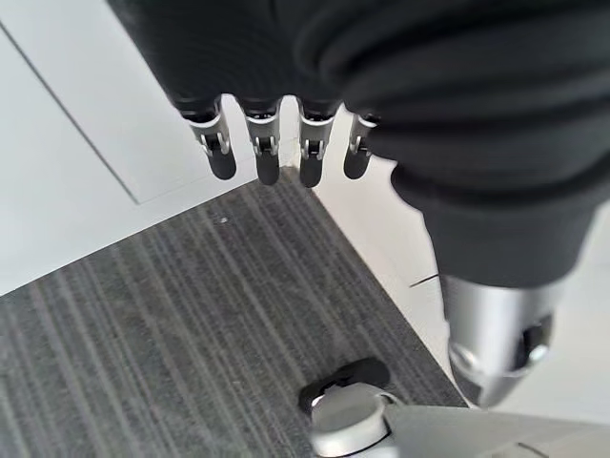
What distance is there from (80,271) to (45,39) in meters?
0.448

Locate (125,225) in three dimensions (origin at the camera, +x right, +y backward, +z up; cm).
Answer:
(-39.6, -62.5, 4.3)

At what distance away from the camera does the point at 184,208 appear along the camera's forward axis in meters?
0.688

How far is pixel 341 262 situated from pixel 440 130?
2.181ft

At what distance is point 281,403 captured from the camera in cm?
58.9

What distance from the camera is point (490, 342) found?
0.073 metres

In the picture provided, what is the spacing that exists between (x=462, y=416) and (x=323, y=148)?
5.22 inches

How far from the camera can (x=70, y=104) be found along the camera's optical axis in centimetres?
37.3

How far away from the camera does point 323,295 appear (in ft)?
2.217

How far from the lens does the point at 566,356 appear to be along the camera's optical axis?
371mm

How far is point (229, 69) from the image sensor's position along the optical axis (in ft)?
0.230

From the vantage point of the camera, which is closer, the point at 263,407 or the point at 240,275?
the point at 263,407

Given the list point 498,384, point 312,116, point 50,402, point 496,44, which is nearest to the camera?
point 496,44

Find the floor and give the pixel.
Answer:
(172, 325)

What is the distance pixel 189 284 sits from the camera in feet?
2.078

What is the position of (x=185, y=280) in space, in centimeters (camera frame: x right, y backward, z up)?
(-27.4, -63.5, -7.3)

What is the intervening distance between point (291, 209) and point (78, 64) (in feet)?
1.529

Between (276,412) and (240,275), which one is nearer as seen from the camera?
(276,412)
